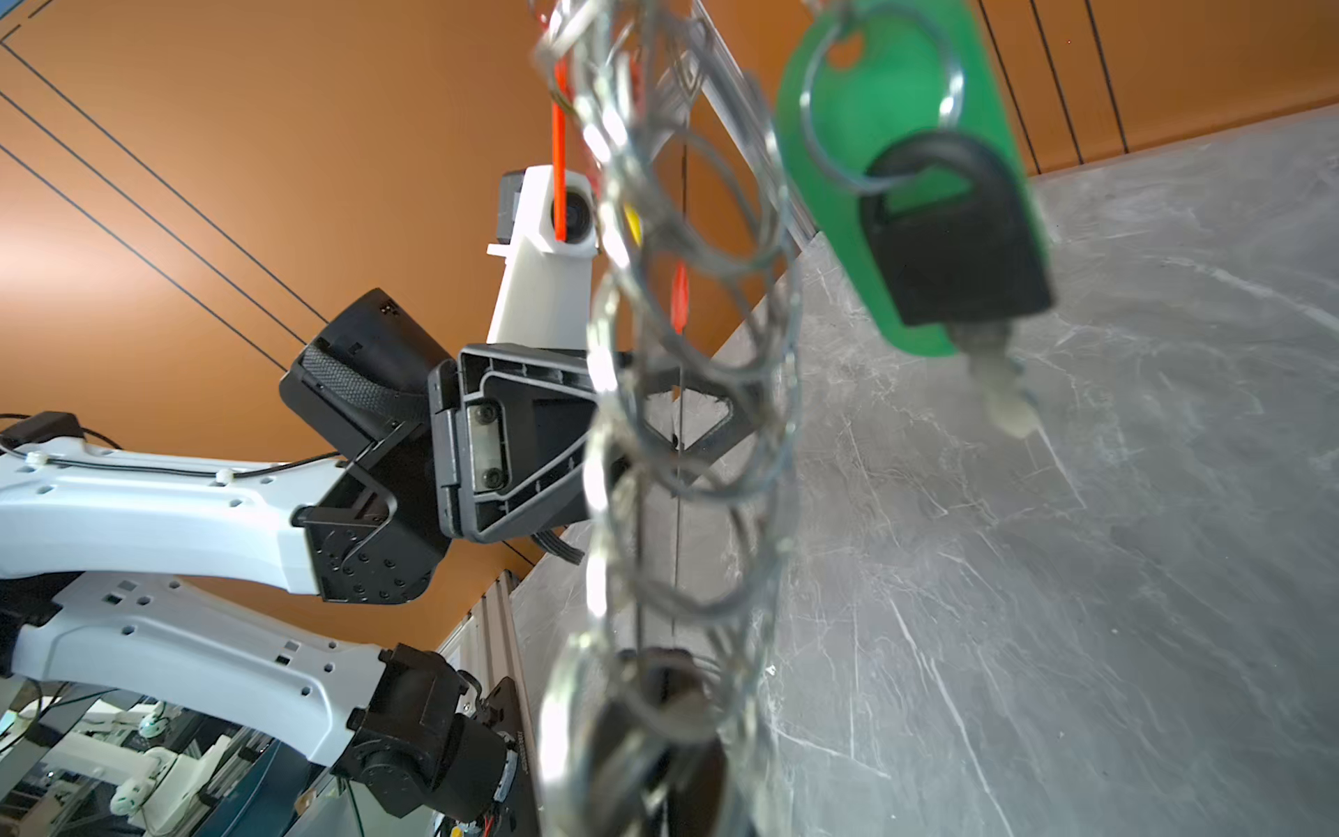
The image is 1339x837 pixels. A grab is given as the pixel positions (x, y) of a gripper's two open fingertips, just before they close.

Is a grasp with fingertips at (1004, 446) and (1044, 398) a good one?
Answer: Yes

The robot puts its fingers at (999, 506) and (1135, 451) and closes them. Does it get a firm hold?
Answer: No

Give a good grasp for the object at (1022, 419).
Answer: [[983, 436], [1053, 400]]

